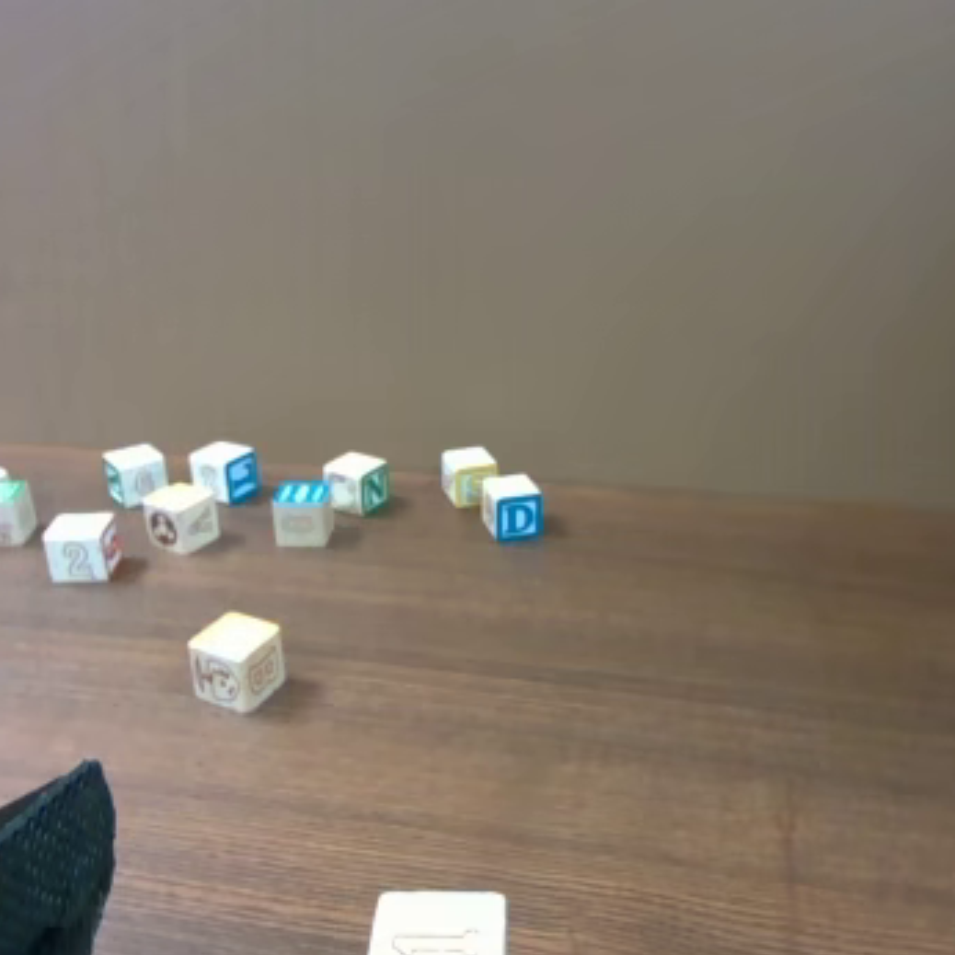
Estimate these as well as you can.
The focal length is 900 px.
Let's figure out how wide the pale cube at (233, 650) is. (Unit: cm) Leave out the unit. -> 3.9
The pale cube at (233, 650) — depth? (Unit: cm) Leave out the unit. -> 39.4
